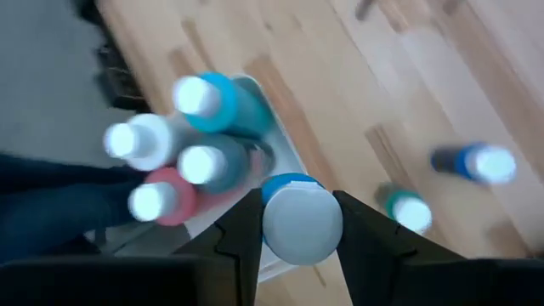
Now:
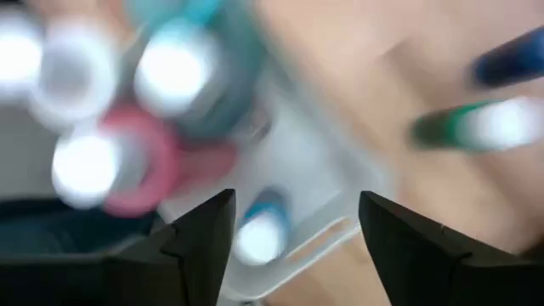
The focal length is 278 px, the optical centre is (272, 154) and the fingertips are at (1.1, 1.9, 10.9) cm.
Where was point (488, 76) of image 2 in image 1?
[437, 167]
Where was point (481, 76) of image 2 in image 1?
[435, 165]
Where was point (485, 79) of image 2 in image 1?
[437, 168]
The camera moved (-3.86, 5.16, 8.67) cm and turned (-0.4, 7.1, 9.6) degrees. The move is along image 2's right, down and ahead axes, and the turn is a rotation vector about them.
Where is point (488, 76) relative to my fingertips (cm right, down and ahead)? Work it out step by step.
Match in image 1: (437, 167)
Lens distortion: small
With the camera's turn undone = (437, 167) rotated by (0.4, -7.1, -9.6) degrees = (393, 141)
Shift in x = 393 - 488 = -95 px
Pixels from centre = 393 - 272 = 121 px
Depth = (focal length · move right - pixels from centre · move ahead) / shift = (278 · (-3.86) - 121 · 8.67) / (-95) = (-1073.08 - 1049.07) / (-95) = -2122.15 / (-95) = 22.3 cm
Right of the camera ≈ 17.5 cm
Down from the camera ≈ -6.3 cm
Offset = (right, down, depth) - fingertips = (17.5, -6.3, 22.3) - (1.1, 1.9, 10.9) = (16.4, -8.2, 11.4) cm
Between the fingers? no
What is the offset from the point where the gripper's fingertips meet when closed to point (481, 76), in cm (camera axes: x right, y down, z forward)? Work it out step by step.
Match in image 1: (435, 165)
Lens distortion: small
With the camera's turn undone = (435, 165) rotated by (0.4, -7.1, -9.6) degrees = (391, 140)
Shift in x = 391 - 481 = -90 px
Pixels from centre = 391 - 272 = 119 px
Depth = (focal length · move right - pixels from centre · move ahead) / shift = (278 · (-3.86) - 119 · 8.67) / (-90) = (-1073.08 - 1031.73) / (-90) = -2104.81 / (-90) = 23.4 cm
Right of the camera ≈ 17.9 cm
Down from the camera ≈ -6.6 cm
Offset = (right, down, depth) - fingertips = (17.9, -6.6, 23.4) - (1.1, 1.9, 10.9) = (16.8, -8.5, 12.5) cm
Between the fingers? no
